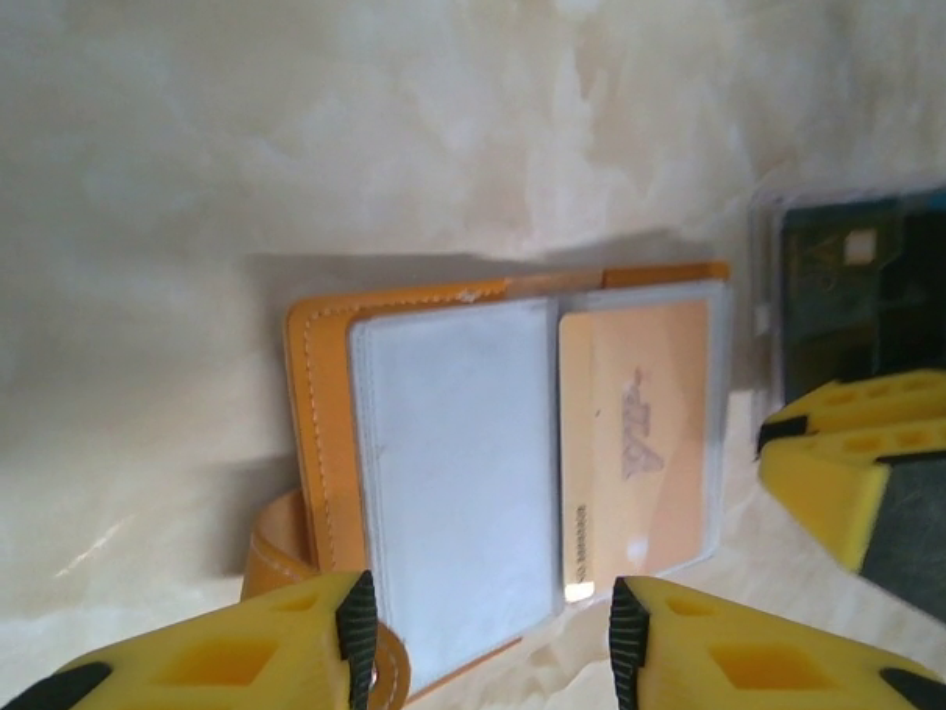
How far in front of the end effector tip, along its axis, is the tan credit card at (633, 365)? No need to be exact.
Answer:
91 mm
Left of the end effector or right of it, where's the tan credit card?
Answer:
right
